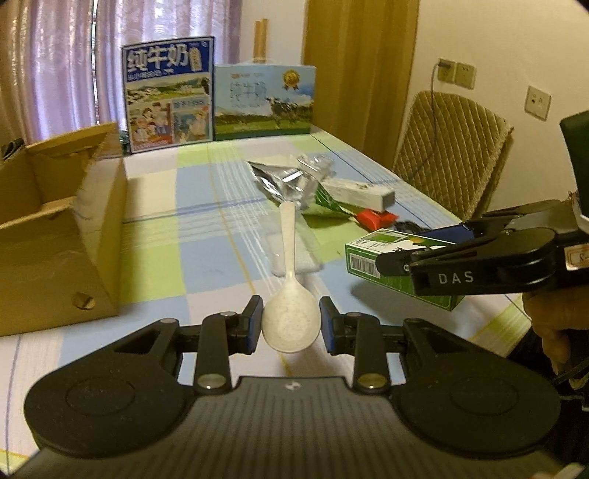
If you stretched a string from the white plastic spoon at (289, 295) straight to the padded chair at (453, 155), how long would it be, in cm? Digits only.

88.7

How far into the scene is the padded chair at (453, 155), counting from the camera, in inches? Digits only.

31.0

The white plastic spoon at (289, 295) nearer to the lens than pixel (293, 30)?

Yes.

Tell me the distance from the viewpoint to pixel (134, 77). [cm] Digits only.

47.1

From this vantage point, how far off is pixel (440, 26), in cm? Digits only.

69.6

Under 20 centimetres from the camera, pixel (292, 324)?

Yes.

